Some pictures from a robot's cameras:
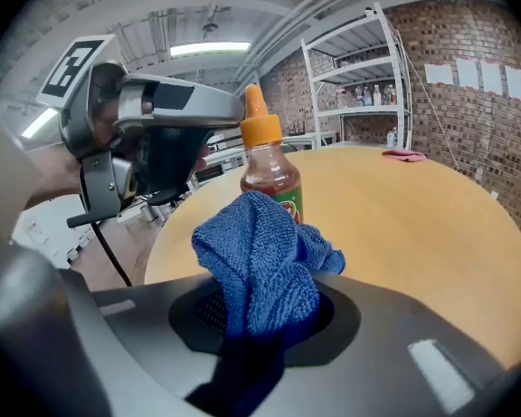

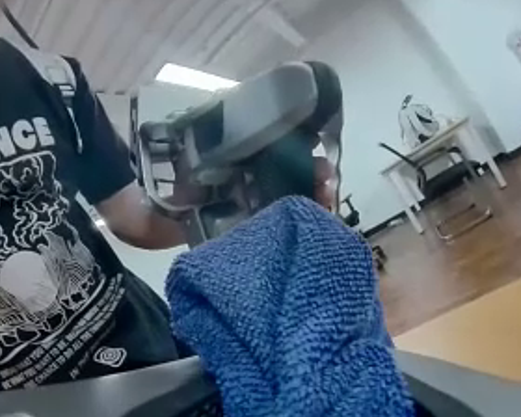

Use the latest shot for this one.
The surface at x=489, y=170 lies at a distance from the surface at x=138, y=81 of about 383 cm.
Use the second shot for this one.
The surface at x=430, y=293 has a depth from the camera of 145 cm.
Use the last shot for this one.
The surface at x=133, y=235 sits 41 cm from the camera.
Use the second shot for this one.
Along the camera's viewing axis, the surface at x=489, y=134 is 260 cm out.
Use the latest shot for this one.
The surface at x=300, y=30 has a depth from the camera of 335 cm.
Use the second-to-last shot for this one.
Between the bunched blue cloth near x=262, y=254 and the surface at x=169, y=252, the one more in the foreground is the bunched blue cloth near x=262, y=254.
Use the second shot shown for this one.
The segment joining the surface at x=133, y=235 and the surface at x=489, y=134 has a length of 375 cm.
